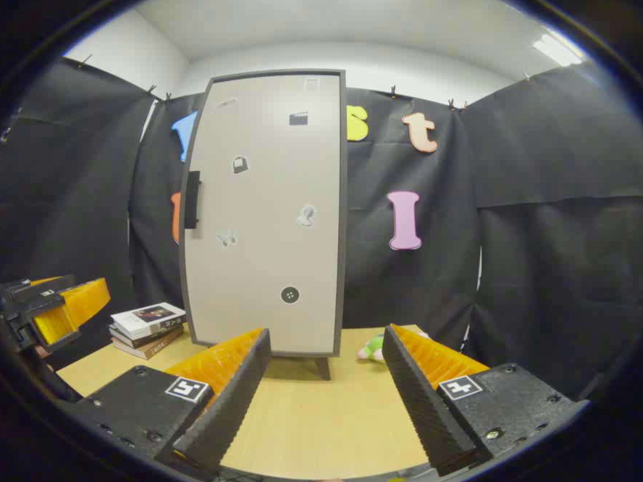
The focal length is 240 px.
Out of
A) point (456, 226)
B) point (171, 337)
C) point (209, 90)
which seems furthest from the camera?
point (456, 226)

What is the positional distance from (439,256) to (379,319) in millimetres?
465

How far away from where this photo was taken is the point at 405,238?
3.418 ft

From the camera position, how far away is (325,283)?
20.25 inches

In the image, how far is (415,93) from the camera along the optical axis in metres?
1.060

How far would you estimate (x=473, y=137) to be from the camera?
979 millimetres

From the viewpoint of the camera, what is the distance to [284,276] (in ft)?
1.680

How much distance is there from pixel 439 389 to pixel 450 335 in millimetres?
1339

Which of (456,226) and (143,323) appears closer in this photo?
(143,323)

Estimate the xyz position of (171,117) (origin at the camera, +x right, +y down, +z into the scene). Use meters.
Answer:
(-0.874, -0.817, 0.963)

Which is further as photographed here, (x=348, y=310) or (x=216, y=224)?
(x=348, y=310)

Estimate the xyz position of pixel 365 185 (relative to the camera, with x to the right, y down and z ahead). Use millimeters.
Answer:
(207, -296, 1057)

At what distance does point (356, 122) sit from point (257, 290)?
1.036m

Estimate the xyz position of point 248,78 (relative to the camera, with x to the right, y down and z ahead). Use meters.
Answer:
(-0.213, -0.534, 0.491)

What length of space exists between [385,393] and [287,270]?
1.580 feet

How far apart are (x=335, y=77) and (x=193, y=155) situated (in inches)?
17.67

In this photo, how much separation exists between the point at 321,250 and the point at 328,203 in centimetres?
11.6

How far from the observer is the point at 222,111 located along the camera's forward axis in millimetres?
488

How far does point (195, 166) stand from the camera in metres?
0.492

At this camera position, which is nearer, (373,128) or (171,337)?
(171,337)

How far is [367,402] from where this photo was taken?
0.463m

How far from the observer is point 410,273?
1.059 meters

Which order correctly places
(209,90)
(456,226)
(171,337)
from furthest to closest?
(456,226)
(171,337)
(209,90)
